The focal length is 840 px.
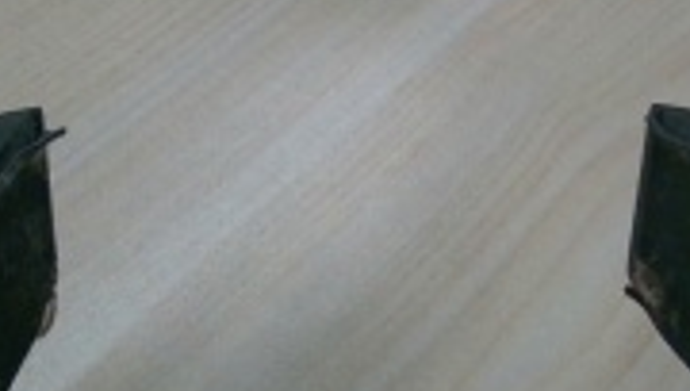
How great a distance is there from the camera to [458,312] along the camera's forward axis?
5.55 inches

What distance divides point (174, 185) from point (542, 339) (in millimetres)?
66

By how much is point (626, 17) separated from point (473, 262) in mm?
70

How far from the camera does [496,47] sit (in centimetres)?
16.9

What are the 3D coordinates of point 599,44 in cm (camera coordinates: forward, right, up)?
(17.4, 5.2, 3.2)

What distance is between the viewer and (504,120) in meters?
0.160

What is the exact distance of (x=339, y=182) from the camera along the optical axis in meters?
0.149

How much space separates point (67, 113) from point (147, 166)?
0.019 m

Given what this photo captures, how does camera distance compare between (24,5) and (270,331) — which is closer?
(270,331)

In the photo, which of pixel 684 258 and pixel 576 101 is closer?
pixel 684 258

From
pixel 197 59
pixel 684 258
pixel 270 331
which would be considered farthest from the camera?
pixel 197 59

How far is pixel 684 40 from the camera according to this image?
0.177 meters

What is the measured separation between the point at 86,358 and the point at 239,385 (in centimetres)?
2.4

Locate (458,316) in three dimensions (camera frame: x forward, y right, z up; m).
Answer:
(0.141, 0.018, -0.019)

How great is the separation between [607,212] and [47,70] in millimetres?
106

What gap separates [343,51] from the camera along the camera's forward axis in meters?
0.163

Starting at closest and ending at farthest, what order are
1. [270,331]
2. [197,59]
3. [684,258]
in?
1. [684,258]
2. [270,331]
3. [197,59]

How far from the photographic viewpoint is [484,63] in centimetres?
16.6

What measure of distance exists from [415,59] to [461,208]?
0.108 feet

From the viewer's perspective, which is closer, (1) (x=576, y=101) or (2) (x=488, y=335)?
(2) (x=488, y=335)

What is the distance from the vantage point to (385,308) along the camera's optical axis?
139 mm

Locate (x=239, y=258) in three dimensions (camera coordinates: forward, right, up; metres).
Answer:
(0.139, -0.018, -0.010)

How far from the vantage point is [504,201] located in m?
0.152
